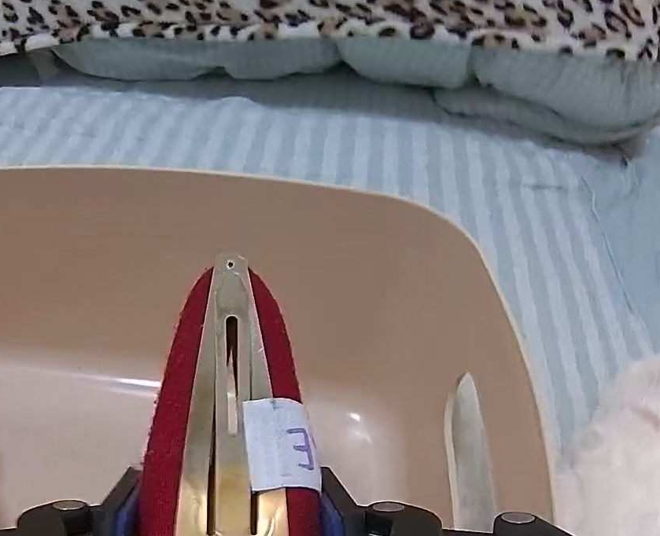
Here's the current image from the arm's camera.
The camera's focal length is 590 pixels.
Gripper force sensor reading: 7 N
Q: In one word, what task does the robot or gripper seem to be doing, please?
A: Picking
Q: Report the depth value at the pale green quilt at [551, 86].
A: 55.0 centimetres
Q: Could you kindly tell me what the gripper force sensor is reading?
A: 7 N
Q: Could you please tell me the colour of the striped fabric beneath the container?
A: Light blue and white
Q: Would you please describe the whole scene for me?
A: A red and metallic hair clip with a small white label is in front of the camera, over a smooth beige plastic container. The container rests on pale blue striped fabric, with a pale green quilted fabric and a leopard-print fabric behind it. A slim silvery object is also visible near the right side of the container, and something white and fluffy is at the right edge.
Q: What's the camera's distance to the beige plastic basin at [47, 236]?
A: 24.4 centimetres
